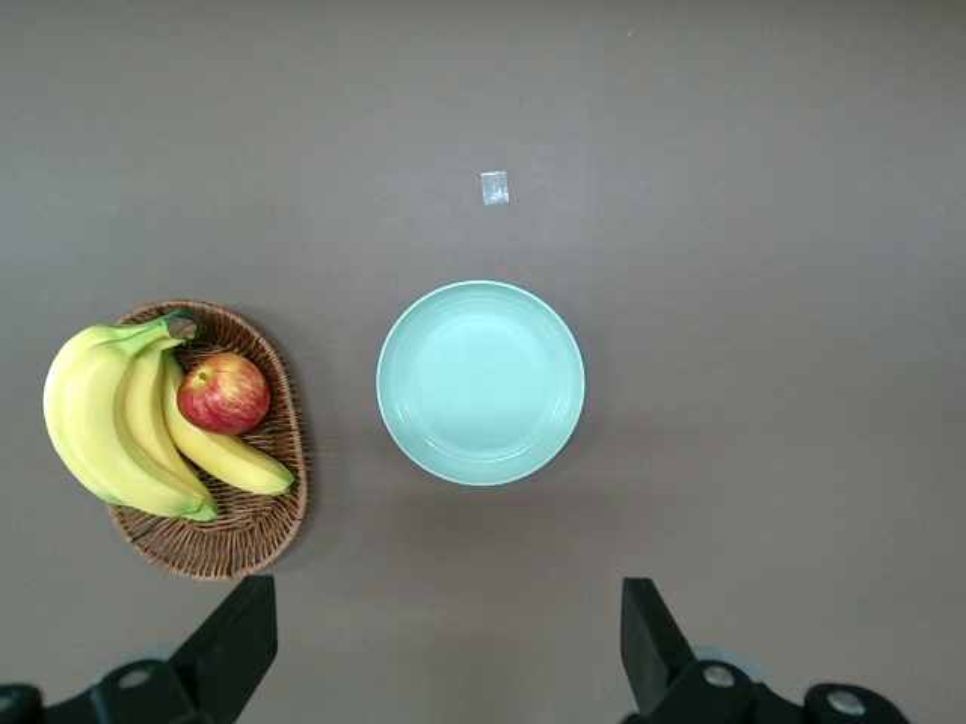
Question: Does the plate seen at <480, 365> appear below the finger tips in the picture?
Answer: no

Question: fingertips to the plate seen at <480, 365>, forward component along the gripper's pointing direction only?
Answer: 41.2 centimeters

